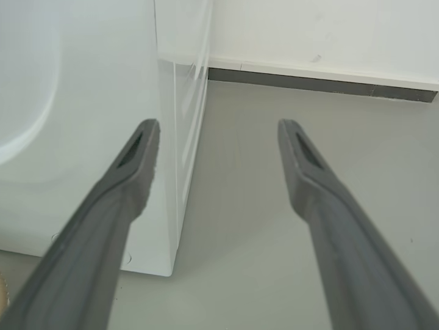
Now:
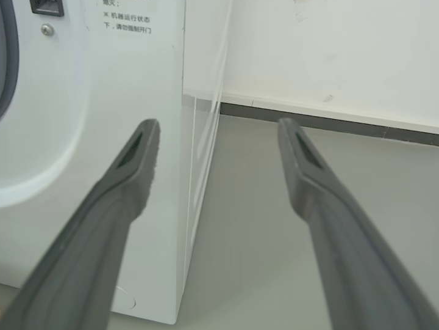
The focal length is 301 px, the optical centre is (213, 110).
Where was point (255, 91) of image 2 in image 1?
[242, 54]
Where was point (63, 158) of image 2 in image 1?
[43, 113]
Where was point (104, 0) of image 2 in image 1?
out of view
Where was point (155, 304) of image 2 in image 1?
[151, 259]
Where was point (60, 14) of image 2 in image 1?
out of view
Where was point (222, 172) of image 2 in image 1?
[212, 135]
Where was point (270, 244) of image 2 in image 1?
[260, 200]
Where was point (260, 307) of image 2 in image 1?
[251, 258]
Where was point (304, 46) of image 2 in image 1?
[290, 4]
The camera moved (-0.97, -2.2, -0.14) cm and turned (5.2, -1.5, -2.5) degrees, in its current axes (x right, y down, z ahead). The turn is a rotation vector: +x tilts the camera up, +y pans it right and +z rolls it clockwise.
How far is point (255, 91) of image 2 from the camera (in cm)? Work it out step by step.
Match in image 1: (242, 54)
Lens distortion: small
Corrected for the turn = (242, 54) rotated by (-5.2, 1.5, 2.5) degrees = (251, 83)
Disparity in y = 83 - 91 = -8 px, too small to triangulate
Depth by eye ~ 88.5 cm
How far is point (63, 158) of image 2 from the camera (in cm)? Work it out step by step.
Match in image 1: (43, 113)
Lens distortion: small
Corrected for the turn = (43, 113) rotated by (-5.2, 1.5, 2.5) degrees = (52, 133)
Disparity in y = 133 - 158 = -25 px
Pixels from centre = 133 - 110 = 23 px
Depth = (focal length * move down - pixels from centre * move ahead) / disparity = (301 * (-2.2) - 23 * (-0.14)) / (-25) = (-662.2 - (-3.22)) / (-25) = -658.98 / (-25) = 26.4 cm
